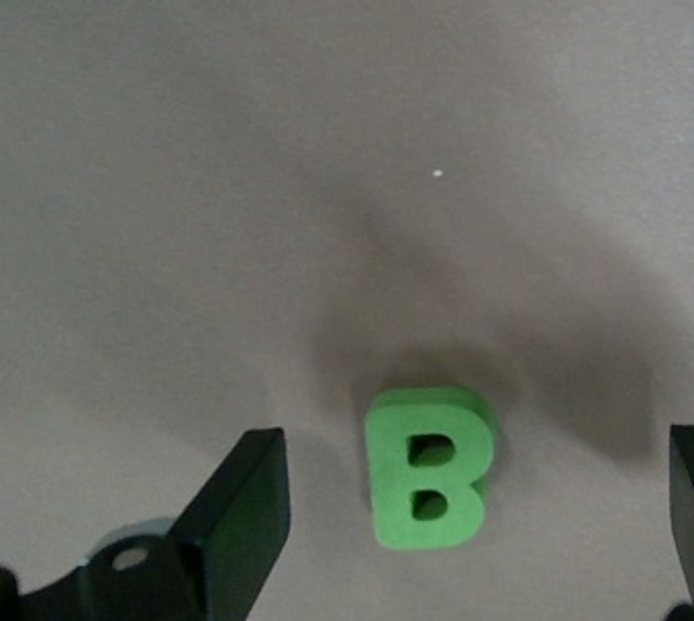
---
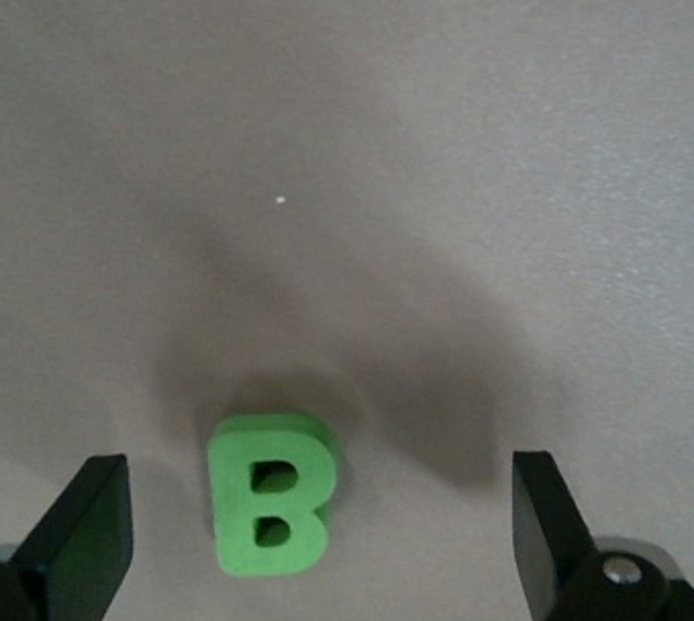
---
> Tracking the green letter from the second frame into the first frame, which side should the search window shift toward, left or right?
right
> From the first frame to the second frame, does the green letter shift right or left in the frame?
left
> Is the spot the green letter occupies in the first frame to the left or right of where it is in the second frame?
right
